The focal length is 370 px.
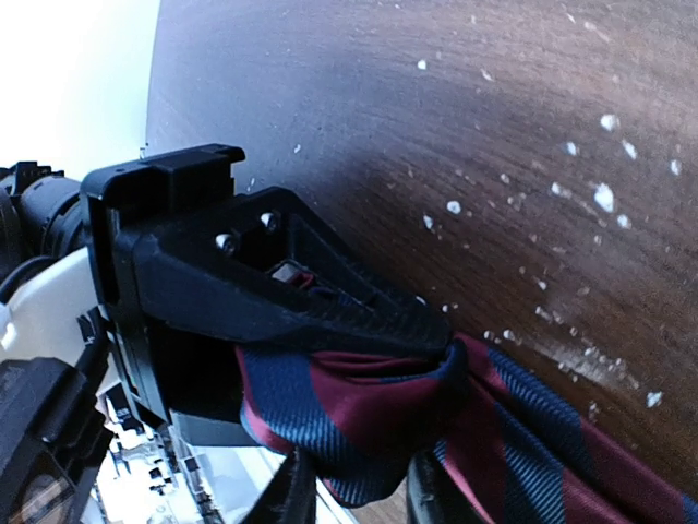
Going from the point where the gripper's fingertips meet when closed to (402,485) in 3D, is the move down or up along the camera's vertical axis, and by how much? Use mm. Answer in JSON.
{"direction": "down", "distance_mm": 34}

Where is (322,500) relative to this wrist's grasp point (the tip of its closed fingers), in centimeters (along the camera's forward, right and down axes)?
(9.3, -2.1, 8.6)

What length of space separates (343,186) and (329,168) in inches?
0.39

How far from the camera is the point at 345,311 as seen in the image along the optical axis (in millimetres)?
90

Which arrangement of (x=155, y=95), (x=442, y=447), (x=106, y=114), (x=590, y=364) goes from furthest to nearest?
1. (x=106, y=114)
2. (x=155, y=95)
3. (x=442, y=447)
4. (x=590, y=364)

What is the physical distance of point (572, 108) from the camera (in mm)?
65

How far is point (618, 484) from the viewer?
0.199 ft

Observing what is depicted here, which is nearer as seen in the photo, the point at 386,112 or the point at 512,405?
the point at 512,405

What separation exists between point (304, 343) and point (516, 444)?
2.39 inches

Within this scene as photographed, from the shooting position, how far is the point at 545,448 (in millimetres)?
76

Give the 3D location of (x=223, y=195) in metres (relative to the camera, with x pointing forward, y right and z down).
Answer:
(0.123, -0.046, -0.022)

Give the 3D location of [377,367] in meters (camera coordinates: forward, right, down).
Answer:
(0.086, 0.006, 0.026)

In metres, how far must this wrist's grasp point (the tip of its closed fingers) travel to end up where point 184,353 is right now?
0.06

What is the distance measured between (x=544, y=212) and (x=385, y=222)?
53mm

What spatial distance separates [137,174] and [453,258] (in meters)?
0.09

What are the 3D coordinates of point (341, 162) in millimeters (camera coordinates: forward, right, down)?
(129, -4, -35)

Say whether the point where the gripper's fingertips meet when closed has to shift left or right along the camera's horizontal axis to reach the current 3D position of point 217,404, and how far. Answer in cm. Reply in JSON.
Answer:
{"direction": "left", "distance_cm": 4.5}

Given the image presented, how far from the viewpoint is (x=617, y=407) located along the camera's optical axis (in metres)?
0.06

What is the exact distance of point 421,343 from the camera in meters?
0.09

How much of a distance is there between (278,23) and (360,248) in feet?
0.39

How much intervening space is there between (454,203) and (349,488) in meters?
0.08

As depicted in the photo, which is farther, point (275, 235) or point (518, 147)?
point (275, 235)

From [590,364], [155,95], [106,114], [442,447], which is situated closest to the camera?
[590,364]

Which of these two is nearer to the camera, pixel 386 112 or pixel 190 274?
pixel 190 274

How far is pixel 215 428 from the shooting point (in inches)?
4.01

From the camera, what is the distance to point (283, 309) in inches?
3.31

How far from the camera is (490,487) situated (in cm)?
8.7
